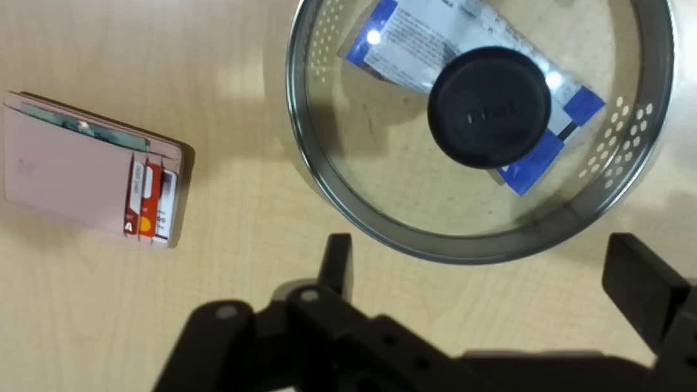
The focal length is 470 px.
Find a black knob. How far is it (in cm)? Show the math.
Pixel: (490, 106)
Edge pixels: (430, 129), (548, 86)
Apparent size = sqrt((548 - 430)**2 + (129 - 86)**2) = 126 px
True size ~ 5.3 cm
Depth = focal length * true size / apparent size = 470 * 5.3 / 126 = 19.8 cm
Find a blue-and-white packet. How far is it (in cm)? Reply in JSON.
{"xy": [411, 46], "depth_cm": 25.5}
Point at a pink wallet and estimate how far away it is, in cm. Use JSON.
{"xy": [66, 166], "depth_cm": 29.6}
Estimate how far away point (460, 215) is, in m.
0.31
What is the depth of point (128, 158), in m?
0.29
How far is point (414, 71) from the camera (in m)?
0.26
